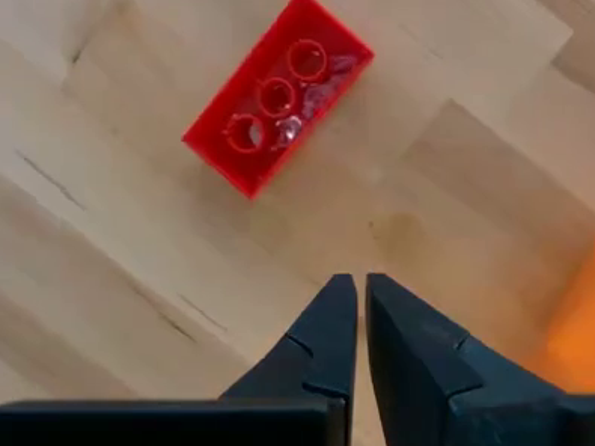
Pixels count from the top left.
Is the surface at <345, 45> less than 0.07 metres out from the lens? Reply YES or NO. NO
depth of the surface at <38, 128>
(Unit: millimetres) 206 millimetres
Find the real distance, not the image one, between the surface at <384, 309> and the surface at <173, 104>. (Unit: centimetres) 14.0 centimetres
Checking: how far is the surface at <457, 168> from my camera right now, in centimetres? 18.2 centimetres
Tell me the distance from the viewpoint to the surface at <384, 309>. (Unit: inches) 3.5 inches
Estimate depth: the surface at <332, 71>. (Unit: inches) 6.5 inches
